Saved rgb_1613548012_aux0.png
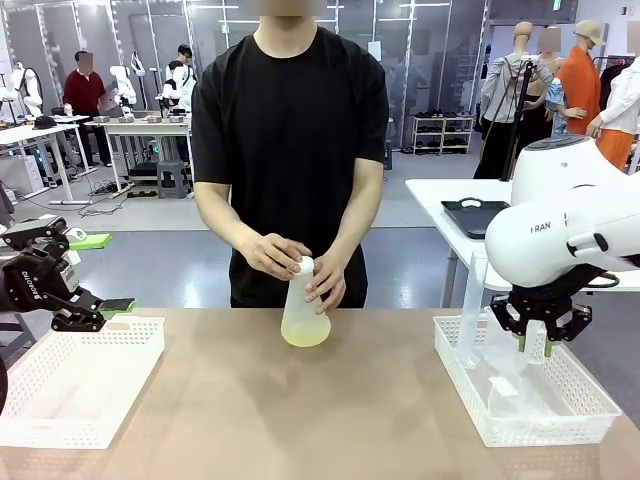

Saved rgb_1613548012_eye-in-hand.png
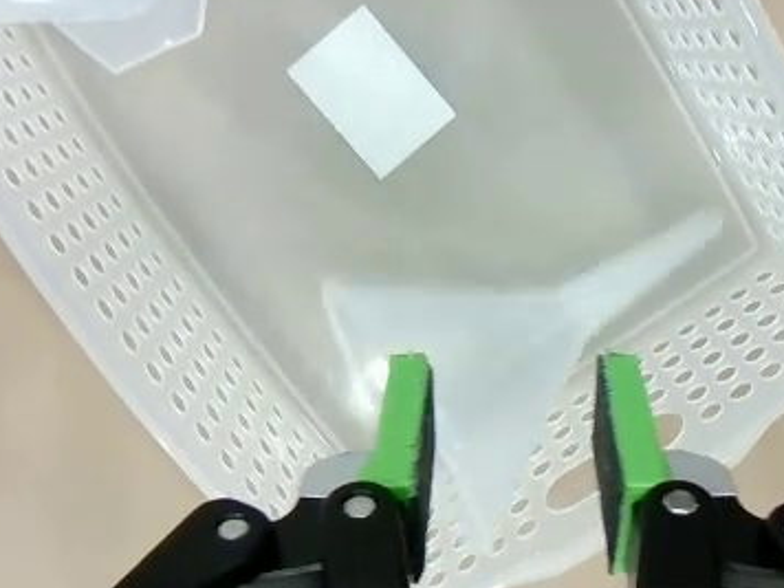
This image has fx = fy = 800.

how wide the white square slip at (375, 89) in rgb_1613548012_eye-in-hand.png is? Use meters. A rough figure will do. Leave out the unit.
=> 0.03
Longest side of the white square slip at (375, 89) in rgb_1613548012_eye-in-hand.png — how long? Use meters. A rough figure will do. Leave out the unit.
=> 0.05
